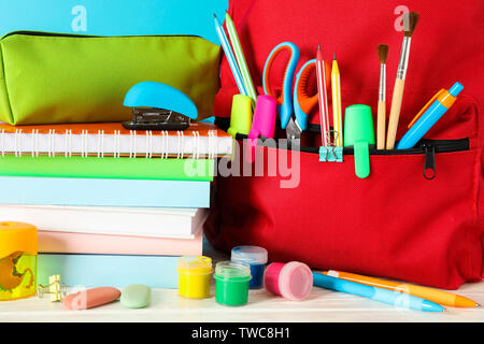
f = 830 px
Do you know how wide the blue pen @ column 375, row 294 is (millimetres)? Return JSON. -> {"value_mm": 11}
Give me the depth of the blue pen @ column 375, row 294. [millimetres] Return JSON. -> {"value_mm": 697}
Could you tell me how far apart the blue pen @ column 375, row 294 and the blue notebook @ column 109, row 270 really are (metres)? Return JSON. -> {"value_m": 0.225}
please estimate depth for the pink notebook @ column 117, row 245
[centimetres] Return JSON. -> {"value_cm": 70.9}
